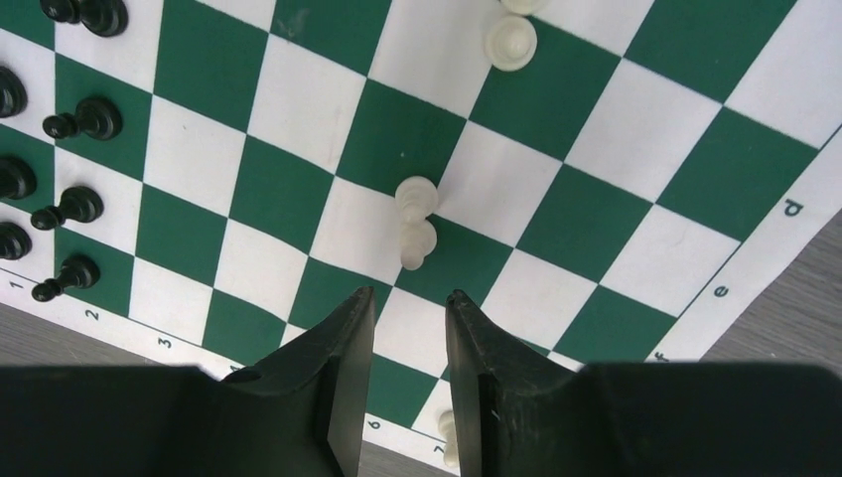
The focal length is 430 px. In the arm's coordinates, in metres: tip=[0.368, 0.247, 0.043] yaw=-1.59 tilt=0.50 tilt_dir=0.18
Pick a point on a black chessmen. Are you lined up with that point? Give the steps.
Black chessmen: pixel (97, 119)
Where the gripper would land: (415, 263)
Error right in the image ≈ -0.116 m
Error up in the image ≈ 0.057 m
Image right, in the arm's axes = (cos(yaw), sin(yaw)) = (cos(-1.59), sin(-1.59)) = (-0.019, -1.000)
Image up, in the arm's axes = (-sin(yaw), cos(yaw)) = (1.000, -0.019)
Move = error right × image right + error up × image up = -0.116 × (-0.019, -1.000) + 0.057 × (1.000, -0.019) = (0.059, 0.115) m
Target = tip + move = (0.368, 0.247) + (0.059, 0.115) = (0.427, 0.362) m
Length of the move = √(0.059² + 0.115²) = 0.129 m
Lined up (within 0.02 m)? 0.129 ≥ 0.02, so no
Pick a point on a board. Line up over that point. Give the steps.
Board: pixel (630, 163)
Where the gripper would land: (415, 263)
Error right in the image ≈ 0.075 m
Error up in the image ≈ 0.043 m
Image right, in the arm's axes = (cos(yaw), sin(yaw)) = (cos(-1.59), sin(-1.59)) = (-0.019, -1.000)
Image up, in the arm's axes = (-sin(yaw), cos(yaw)) = (1.000, -0.019)
Move = error right × image right + error up × image up = 0.075 × (-0.019, -1.000) + 0.043 × (1.000, -0.019) = (0.042, -0.076) m
Target = tip + move = (0.368, 0.247) + (0.042, -0.076) = (0.410, 0.171) m
Length of the move = √(0.042² + (-0.076)²) = 0.087 m
Lined up before the move (within 0.02 m)? 0.087 ≥ 0.02, so no
